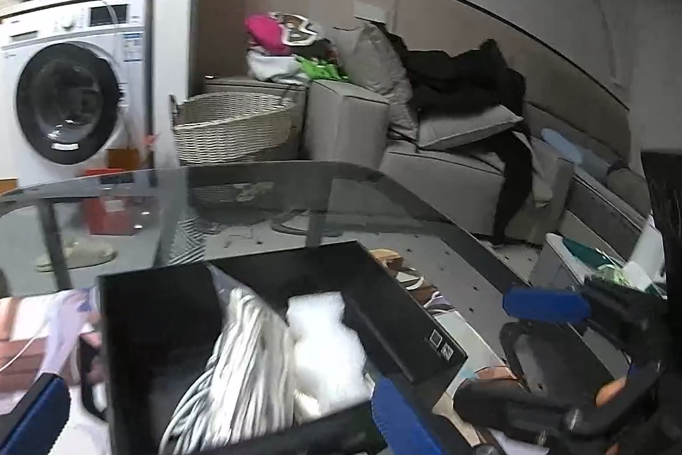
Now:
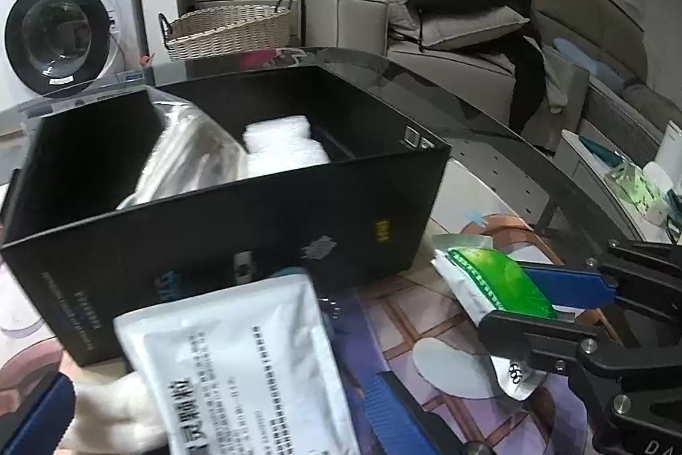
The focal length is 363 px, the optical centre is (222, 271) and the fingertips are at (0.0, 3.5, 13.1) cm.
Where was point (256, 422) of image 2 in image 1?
out of view
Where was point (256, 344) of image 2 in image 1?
out of view
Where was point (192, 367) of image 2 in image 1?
out of view
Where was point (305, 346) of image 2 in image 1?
out of view
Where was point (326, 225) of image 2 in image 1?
[367, 423]
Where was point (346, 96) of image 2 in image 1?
[376, 274]
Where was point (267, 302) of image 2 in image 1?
out of view
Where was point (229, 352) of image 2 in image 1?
out of view
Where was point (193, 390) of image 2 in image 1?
out of view
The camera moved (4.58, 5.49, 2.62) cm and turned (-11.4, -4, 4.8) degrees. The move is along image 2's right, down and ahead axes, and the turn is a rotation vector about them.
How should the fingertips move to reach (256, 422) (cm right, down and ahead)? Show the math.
In image 1: out of view, so can't triangulate
Depth ≈ 11.2 cm
Right of the camera ≈ 1.1 cm
Down from the camera ≈ 5.0 cm
From the fingertips = (right, down, depth) − fingertips = (1.1, 5.0, 11.2) − (0.0, 3.5, 13.1) = (1.1, 1.5, -1.9) cm
Would closing now pinch that exact spot? yes
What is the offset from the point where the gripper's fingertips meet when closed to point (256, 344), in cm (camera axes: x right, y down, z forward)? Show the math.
In image 1: out of view, so can't triangulate
Depth ≈ 11.9 cm
Right of the camera = (x − centre x) × depth ÷ focal length = (256 − 222) × 11.9 ÷ 363 = 1.1 cm
Down from the camera = (y − centre y) × depth ÷ focal length = (344 − 271) × 11.9 ÷ 363 = 2.4 cm
From the fingertips = (right, down, depth) − fingertips = (1.1, 2.4, 11.9) − (0.0, 3.5, 13.1) = (1.1, -1.1, -1.2) cm
Would closing now pinch that exact spot? maybe
